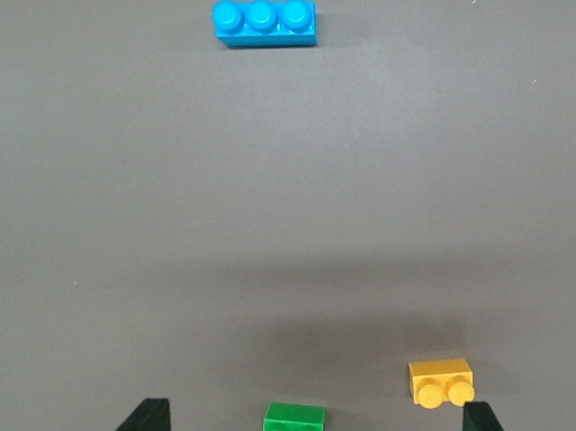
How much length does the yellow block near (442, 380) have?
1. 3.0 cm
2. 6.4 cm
2
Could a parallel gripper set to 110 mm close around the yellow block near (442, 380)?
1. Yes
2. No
1
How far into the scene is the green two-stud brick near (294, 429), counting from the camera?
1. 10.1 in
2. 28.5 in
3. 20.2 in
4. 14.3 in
3
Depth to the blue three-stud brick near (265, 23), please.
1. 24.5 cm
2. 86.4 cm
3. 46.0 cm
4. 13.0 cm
3
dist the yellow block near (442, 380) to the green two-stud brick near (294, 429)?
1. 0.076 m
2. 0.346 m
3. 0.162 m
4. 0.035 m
3
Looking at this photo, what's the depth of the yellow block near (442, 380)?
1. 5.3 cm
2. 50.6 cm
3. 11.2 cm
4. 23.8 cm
2
